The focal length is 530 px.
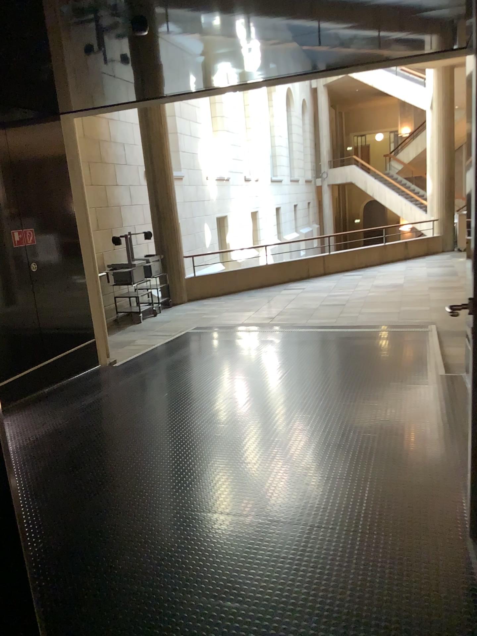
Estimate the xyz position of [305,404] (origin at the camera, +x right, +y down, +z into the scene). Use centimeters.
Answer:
(55, 76, 427)

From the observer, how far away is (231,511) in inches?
109

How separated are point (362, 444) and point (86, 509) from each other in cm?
177

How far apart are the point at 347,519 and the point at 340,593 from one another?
567mm

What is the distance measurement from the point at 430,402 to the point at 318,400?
863mm

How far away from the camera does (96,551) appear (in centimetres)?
247

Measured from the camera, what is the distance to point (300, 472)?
320cm

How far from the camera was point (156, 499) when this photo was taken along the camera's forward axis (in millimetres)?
2936

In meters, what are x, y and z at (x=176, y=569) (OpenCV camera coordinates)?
(-0.27, 1.13, 2.32)

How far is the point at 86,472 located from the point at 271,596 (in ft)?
5.37

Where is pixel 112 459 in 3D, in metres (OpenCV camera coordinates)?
(-0.83, 0.99, 3.51)

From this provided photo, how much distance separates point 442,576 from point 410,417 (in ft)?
5.68

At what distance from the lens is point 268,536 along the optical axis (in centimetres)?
252

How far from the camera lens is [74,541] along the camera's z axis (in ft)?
8.38

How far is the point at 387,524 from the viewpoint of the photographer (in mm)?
2553

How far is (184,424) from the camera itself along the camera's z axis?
407 cm

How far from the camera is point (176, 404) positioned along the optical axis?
439 cm
